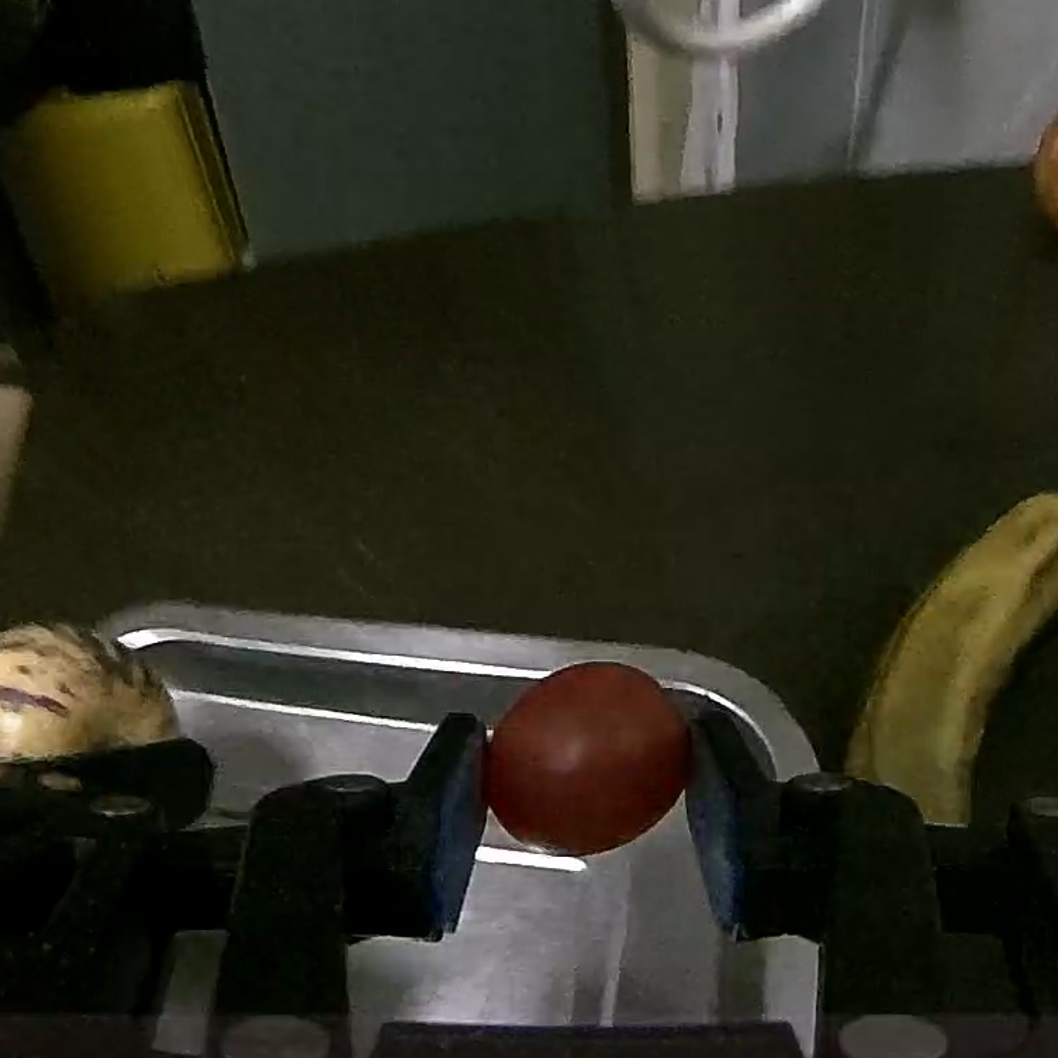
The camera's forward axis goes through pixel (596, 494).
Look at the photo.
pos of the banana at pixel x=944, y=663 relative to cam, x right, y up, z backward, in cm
(8.4, -4.3, -23.7)

